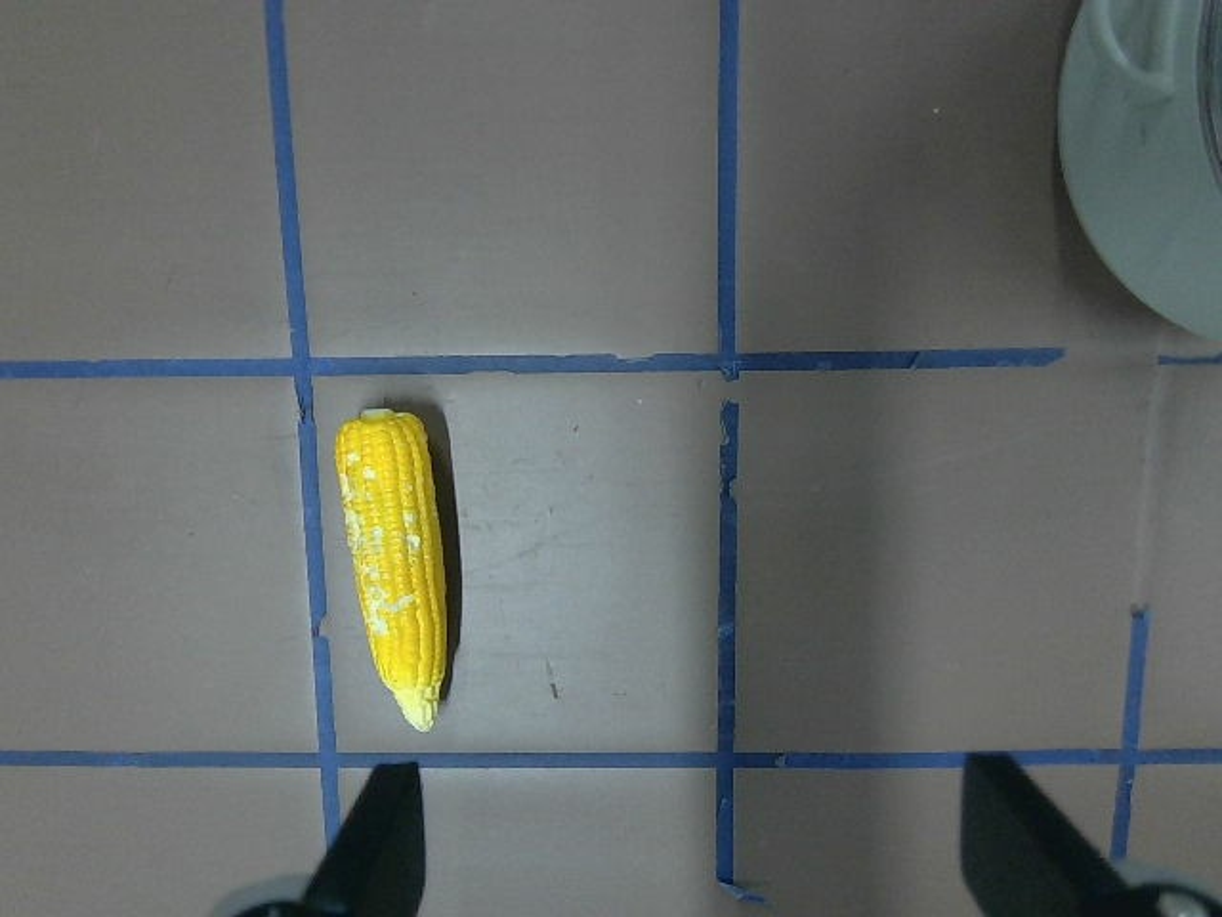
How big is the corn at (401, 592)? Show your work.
Physical size ≈ 18.4 cm
Edges: (376, 409), (421, 730)
Size in pixels = √((421 - 376)² + (730 - 409)²) = 324 px
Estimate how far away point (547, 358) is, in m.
0.492
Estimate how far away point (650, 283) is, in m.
0.484
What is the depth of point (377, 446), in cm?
45.7
